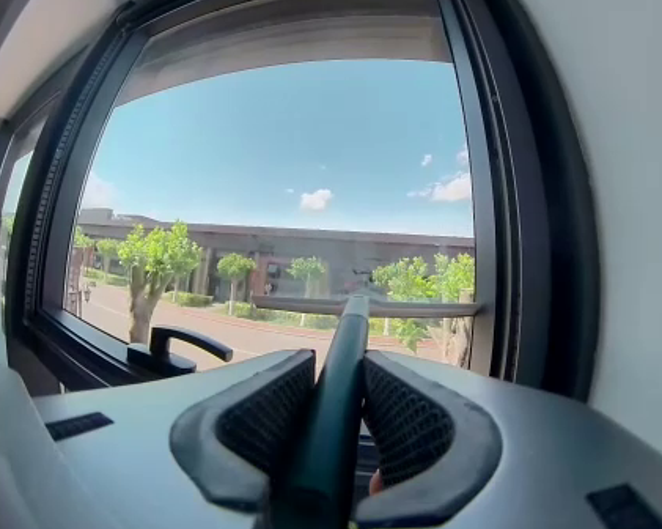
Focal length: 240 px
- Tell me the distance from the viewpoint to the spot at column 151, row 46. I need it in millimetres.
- about 403 mm
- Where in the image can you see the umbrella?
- I can't find the umbrella in this picture.
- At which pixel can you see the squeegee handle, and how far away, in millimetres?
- column 331, row 418, 88 mm
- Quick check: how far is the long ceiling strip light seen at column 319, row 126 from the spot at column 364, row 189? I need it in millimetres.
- I can't answer that: there isn't a long ceiling strip light in the photo.
